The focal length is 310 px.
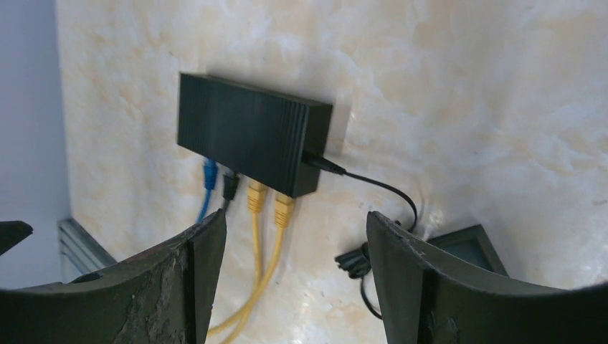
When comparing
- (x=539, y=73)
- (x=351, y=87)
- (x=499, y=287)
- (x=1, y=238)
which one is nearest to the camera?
(x=499, y=287)

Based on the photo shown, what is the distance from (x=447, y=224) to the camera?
185mm

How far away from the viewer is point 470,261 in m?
0.154

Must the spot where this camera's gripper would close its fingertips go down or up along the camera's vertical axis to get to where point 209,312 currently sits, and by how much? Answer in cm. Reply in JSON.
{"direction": "down", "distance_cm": 3.5}

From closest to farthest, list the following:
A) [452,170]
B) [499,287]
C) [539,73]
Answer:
[499,287]
[539,73]
[452,170]

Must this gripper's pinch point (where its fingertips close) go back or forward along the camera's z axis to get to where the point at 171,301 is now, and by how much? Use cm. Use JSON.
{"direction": "back", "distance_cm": 6.3}

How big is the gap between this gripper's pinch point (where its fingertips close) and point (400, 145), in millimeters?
87

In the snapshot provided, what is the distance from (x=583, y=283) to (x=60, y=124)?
28.63 inches

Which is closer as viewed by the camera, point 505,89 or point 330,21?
point 505,89

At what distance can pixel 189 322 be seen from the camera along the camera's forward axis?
0.327ft

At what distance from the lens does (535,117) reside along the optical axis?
151mm

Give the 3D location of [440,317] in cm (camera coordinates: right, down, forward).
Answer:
(3.2, 3.3, 7.2)

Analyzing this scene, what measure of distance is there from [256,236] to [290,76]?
0.448 feet

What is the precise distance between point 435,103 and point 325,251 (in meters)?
0.134

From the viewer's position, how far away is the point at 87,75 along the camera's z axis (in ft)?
1.405

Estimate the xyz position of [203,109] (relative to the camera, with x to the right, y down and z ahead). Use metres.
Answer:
(-0.083, -0.053, 0.254)

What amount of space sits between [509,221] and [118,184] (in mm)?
457

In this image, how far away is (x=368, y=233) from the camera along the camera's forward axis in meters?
0.145

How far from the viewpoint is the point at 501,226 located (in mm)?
168

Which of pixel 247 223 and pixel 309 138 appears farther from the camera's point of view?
pixel 247 223

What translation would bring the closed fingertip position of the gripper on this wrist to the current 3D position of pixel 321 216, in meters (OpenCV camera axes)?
(0.017, 0.012, 0.089)

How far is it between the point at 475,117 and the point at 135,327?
0.175 m

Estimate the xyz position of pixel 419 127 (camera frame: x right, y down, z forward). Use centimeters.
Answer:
(6.9, -2.8, 18.5)

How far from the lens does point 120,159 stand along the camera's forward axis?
0.415m

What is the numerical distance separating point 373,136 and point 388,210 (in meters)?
0.050

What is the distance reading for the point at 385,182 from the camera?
0.203 meters

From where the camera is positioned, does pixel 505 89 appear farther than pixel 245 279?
No
